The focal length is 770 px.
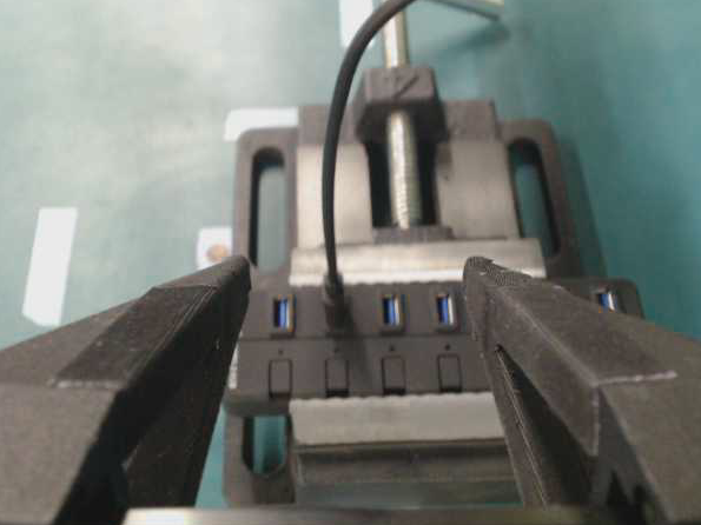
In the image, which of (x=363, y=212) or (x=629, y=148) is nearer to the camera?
(x=363, y=212)

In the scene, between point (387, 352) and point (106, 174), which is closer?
point (387, 352)

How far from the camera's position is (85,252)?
14.30 inches

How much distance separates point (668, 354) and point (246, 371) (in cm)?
19.8

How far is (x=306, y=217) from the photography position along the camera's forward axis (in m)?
0.340

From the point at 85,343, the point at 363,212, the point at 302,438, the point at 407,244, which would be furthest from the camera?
the point at 363,212

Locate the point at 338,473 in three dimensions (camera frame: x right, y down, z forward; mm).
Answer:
(-4, 75, 271)

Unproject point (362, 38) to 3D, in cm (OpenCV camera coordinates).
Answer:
(0.2, -4.7, 16.2)

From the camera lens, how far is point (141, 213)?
374mm

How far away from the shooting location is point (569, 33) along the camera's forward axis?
43.3 centimetres

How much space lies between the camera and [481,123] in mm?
370

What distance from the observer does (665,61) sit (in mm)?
422

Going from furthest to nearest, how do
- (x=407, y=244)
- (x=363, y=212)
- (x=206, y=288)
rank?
(x=363, y=212) → (x=407, y=244) → (x=206, y=288)

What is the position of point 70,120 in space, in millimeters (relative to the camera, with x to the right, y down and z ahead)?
(-146, -74, 399)

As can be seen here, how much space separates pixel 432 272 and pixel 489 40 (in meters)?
0.188

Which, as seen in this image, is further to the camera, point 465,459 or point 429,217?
point 429,217

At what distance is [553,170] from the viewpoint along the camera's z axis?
1.240ft

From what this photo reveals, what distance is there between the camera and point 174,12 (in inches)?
17.13

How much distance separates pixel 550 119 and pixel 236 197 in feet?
0.558

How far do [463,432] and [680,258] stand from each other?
0.163 meters

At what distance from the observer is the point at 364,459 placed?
0.273m

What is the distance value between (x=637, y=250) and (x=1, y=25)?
36.3 centimetres

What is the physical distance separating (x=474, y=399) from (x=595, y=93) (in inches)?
8.45
